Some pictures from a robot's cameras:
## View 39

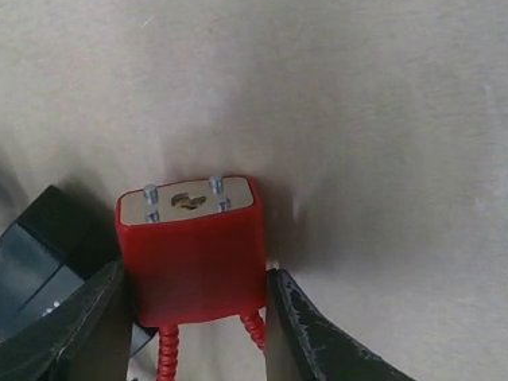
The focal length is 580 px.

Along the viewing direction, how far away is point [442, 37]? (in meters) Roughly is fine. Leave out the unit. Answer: 0.12
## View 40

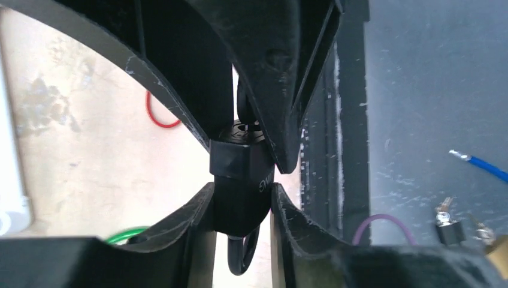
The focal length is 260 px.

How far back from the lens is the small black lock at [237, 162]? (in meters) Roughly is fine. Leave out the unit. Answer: 0.11
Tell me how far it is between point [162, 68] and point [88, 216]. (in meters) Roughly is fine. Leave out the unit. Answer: 0.42
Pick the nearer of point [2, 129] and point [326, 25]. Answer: point [326, 25]
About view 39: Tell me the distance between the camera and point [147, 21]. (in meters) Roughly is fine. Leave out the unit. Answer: 0.13
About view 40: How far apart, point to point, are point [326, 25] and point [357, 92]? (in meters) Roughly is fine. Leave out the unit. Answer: 0.35
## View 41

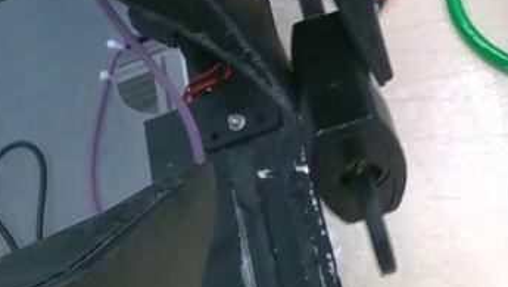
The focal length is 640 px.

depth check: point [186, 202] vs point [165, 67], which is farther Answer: point [165, 67]
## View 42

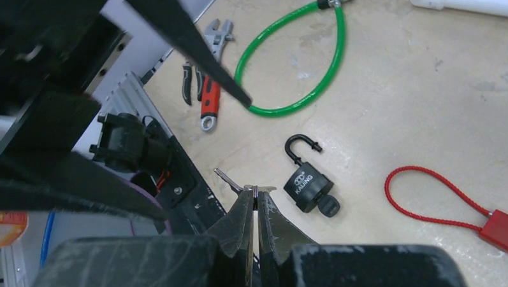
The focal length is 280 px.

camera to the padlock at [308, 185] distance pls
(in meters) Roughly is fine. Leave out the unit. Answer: 0.37
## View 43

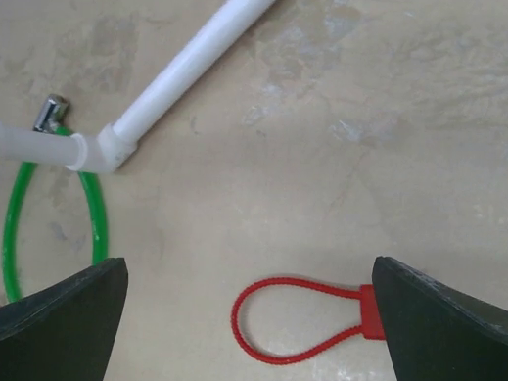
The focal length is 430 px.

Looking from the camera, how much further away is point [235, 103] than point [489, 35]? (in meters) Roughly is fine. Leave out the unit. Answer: 0.10
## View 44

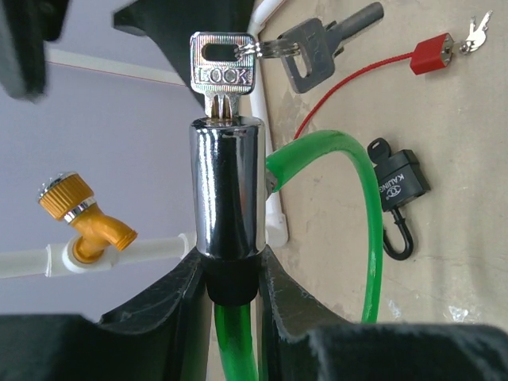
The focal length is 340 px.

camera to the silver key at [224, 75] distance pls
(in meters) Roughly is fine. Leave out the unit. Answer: 0.09
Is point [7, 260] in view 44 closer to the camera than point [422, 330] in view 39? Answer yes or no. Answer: no
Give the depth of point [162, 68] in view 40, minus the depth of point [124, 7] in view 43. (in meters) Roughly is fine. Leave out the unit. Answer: -0.34
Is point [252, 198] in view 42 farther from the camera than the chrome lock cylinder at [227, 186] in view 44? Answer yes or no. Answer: yes
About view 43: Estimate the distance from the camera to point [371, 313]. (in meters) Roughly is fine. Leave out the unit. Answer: 0.25
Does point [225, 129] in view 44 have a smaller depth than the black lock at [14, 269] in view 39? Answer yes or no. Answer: yes
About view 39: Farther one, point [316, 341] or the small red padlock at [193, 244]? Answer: small red padlock at [193, 244]
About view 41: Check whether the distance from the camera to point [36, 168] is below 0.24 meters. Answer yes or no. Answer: no
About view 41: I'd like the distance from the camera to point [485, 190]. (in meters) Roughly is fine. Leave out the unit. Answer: 0.44
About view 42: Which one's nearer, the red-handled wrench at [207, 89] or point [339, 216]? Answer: point [339, 216]
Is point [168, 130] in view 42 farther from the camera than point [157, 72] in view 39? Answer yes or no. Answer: yes
